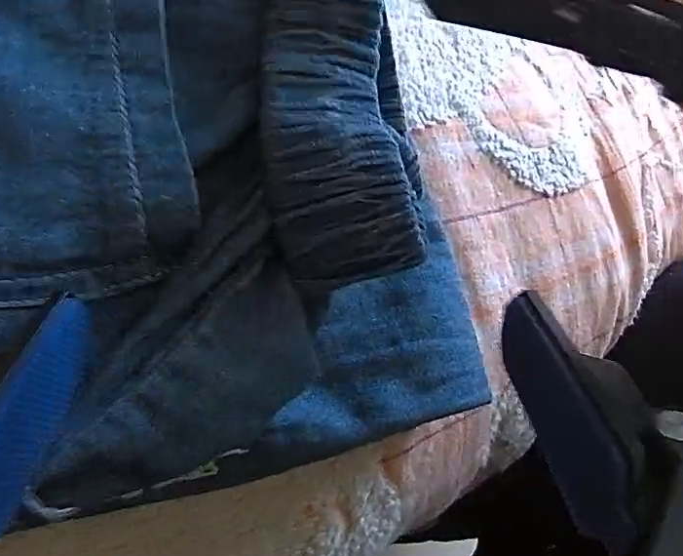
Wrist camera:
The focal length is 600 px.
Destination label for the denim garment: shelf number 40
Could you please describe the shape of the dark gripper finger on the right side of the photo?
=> Long and narrow, with a rounded tip
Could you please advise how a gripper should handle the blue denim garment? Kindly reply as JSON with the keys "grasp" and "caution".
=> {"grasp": "Pinch several layers of the fabric together and lift slowly", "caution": "Avoid gripping only one loose layer, as the garment may unfold"}
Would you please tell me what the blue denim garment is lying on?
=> On a peach plaid fabric with fuzzy white patches
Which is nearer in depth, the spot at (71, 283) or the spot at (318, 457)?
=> The spot at (71, 283).
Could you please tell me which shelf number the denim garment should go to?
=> The denim garment should go to shelf number 40.
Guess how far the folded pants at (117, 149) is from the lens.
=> 129 mm.
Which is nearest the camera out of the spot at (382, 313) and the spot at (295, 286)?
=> The spot at (295, 286).
